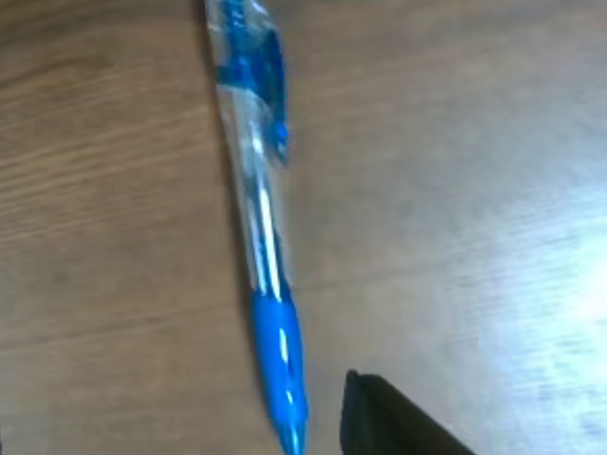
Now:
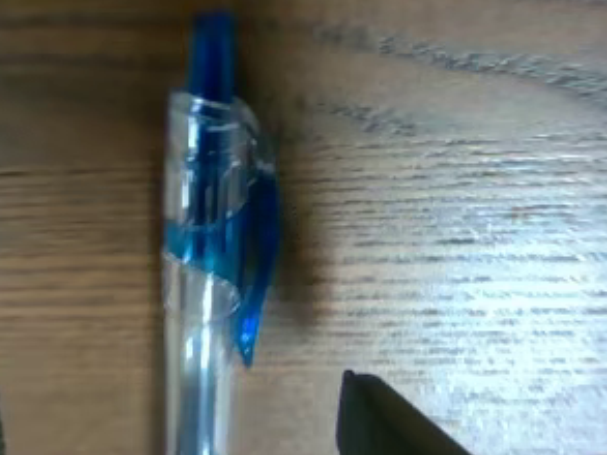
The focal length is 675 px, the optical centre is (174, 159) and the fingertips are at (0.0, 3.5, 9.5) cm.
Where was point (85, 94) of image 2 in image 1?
[161, 9]
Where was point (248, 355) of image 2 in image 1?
[283, 155]
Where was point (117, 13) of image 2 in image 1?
out of view
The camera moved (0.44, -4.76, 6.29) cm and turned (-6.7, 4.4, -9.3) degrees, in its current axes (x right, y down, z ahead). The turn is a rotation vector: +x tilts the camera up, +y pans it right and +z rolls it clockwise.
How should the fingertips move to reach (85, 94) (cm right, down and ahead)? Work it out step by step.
Same point in image 1: (161, 9)
Lens distortion: small
Without the rotation = (161, 9) rotated by (6.7, -4.4, 9.3) degrees = (140, -81)
Parallax in y = -81 − 94 = -175 px
Pixels from centre = -81 − 159 = -240 px
Depth = (focal length × move down − pixels from centre × move ahead) / parallax = (675 × (-4.76) − (-240) × 6.29) / (-175) = (-3213 − (-1509.6)) / (-175) = -1703.4 / (-175) = 9.7 cm
Right of the camera = (x − centre x) × depth / focal length = (85 − 174) × 9.7 / 675 = -1.3 cm
Down from the camera = (y − centre y) × depth / focal length = (94 − 159) × 9.7 / 675 = -0.9 cm
From the fingertips = (right, down, depth) − fingertips = (-1.3, -0.9, 9.7) − (0.0, 3.5, 9.5) = (-1.3, -4.4, 0.2) cm
Between the fingers? no
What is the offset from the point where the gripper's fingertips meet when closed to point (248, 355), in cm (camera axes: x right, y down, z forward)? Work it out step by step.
Same point in image 1: (283, 155)
Lens distortion: small
Without the rotation = (283, 155) rotated by (6.7, -4.4, 9.3) degrees = (237, 90)
Parallax in y = 90 − 355 = -265 px
Pixels from centre = 90 − 159 = -69 px
Depth = (focal length × move down − pixels from centre × move ahead) / parallax = (675 × (-4.76) − (-69) × 6.29) / (-265) = (-3213 − (-434.01)) / (-265) = -2778.99 / (-265) = 10.5 cm
Right of the camera = (x − centre x) × depth / focal length = (248 − 174) × 10.5 / 675 = 1.2 cm
Down from the camera = (y − centre y) × depth / focal length = (355 − 159) × 10.5 / 675 = 3.0 cm
From the fingertips = (right, down, depth) − fingertips = (1.2, 3.0, 10.5) − (0.0, 3.5, 9.5) = (1.2, -0.5, 1.0) cm
Between the fingers? maybe
